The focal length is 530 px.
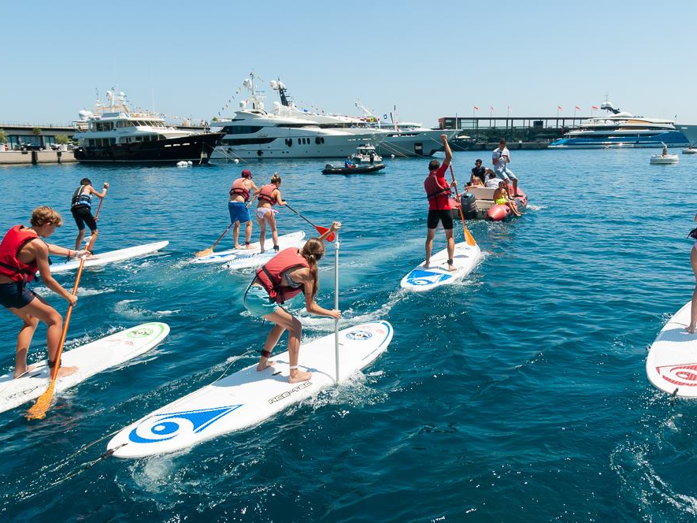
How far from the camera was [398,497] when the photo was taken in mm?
5373

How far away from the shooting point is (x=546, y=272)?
13812 millimetres

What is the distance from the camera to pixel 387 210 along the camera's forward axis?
1067 inches

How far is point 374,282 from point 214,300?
12.6ft

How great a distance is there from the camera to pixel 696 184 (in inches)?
1450

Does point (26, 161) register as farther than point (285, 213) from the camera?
Yes

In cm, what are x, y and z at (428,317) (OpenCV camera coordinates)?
(158, 110, 1036)

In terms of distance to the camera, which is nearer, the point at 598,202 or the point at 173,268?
the point at 173,268

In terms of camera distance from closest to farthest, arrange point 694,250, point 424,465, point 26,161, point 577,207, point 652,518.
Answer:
point 652,518 → point 424,465 → point 694,250 → point 577,207 → point 26,161

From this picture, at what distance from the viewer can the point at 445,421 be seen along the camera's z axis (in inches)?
265

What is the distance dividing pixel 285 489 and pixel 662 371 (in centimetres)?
534

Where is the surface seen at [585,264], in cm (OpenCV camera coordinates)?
(667, 8, 1460)

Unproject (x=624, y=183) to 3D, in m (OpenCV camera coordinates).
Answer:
(20.51, -5.77, 38.54)

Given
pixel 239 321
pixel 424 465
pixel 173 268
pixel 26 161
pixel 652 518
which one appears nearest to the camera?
pixel 652 518

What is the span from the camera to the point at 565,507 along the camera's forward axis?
5.11m

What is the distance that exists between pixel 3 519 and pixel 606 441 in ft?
21.1

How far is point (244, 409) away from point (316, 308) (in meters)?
1.56

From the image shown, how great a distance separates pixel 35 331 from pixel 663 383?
10.6m

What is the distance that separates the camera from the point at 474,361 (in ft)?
27.5

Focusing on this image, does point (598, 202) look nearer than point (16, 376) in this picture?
No

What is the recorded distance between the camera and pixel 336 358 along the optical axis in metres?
7.43

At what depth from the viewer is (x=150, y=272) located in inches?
571

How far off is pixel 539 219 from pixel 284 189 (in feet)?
72.0
